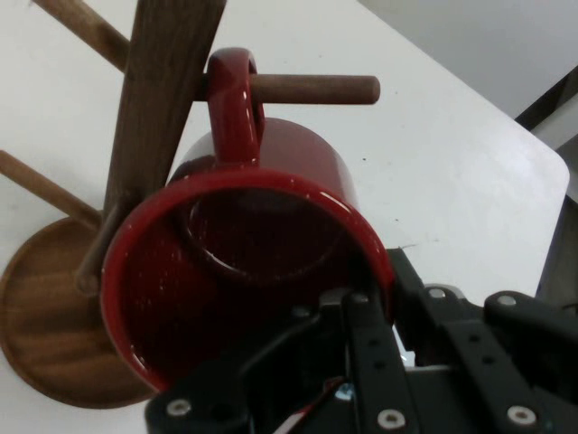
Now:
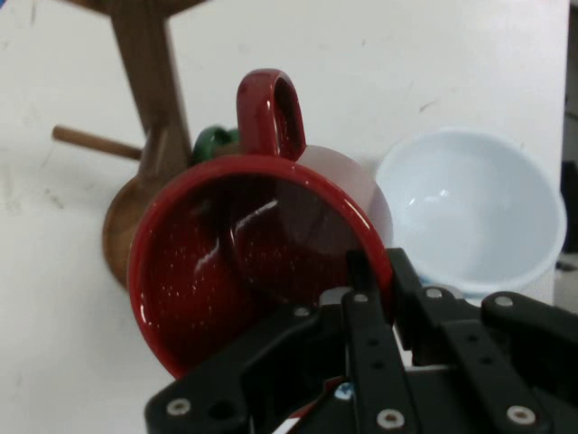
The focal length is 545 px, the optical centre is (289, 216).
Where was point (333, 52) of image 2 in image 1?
[338, 152]
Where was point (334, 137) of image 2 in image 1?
hidden
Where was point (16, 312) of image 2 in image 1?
out of view
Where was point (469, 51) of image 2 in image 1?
[470, 200]
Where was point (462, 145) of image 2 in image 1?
hidden
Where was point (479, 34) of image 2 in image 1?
[483, 187]
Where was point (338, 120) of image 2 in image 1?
hidden
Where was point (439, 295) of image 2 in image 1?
on the gripper
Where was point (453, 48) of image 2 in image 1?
[456, 192]
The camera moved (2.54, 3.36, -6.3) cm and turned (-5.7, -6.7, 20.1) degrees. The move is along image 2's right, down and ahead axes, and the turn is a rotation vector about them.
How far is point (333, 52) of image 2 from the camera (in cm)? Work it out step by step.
In image 1: (338, 152)
Lens distortion: small
With the camera's turn undone = (338, 152) rotated by (5.7, 6.7, -20.1) degrees = (368, 71)
Parallax in x = 368 - 333 = 35 px
Pixels from centre = 368 - 289 = 79 px
Depth = (focal length * move right - pixels from centre * move ahead) / parallax = (545 * 2.54 - 79 * (-6.3)) / 35 = (1384.3 - (-497.7)) / 35 = 1882 / 35 = 53.8 cm
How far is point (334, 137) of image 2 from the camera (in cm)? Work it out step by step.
In image 1: hidden, so can't triangulate
Estimated depth ≈ 48.2 cm
